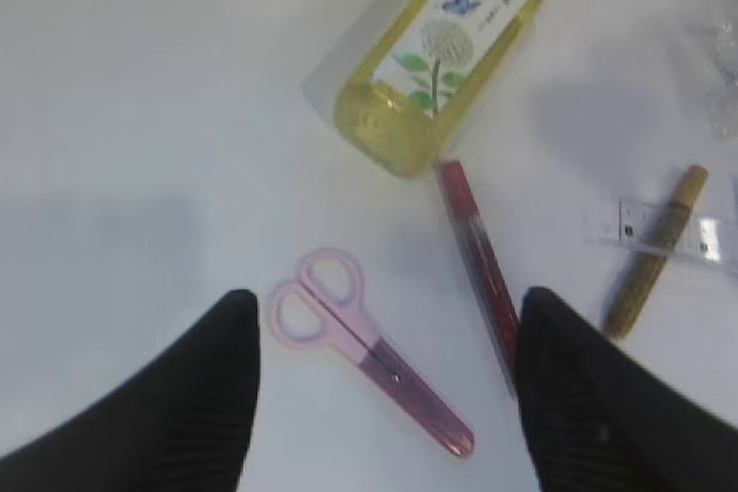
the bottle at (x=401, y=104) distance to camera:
29.9 centimeters.
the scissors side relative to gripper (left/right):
Left.
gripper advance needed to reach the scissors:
16.4 centimeters.
